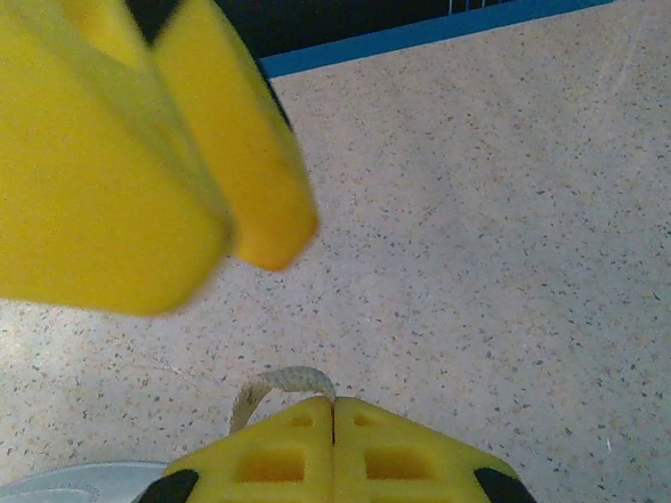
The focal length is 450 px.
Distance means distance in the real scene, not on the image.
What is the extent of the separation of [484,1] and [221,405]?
19.26 inches

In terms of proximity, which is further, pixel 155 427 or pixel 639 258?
pixel 639 258

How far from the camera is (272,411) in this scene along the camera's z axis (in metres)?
0.244

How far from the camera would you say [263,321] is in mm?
279

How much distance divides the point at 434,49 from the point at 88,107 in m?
0.457

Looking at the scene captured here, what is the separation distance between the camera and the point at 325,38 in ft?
1.628

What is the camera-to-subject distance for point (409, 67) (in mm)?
425

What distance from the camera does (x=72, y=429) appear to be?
252 millimetres

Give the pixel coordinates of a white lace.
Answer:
(287, 379)

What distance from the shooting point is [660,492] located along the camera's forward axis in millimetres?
198

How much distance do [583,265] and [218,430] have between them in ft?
0.769

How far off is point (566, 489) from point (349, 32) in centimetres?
46.7

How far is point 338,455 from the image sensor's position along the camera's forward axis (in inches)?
2.64

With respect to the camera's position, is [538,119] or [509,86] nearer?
[538,119]

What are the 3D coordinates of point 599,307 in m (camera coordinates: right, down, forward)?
(0.150, 0.032, 0.254)

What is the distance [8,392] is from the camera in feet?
0.892

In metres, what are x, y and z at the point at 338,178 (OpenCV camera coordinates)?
(0.002, -0.056, 0.347)

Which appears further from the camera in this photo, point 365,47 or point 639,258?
point 365,47
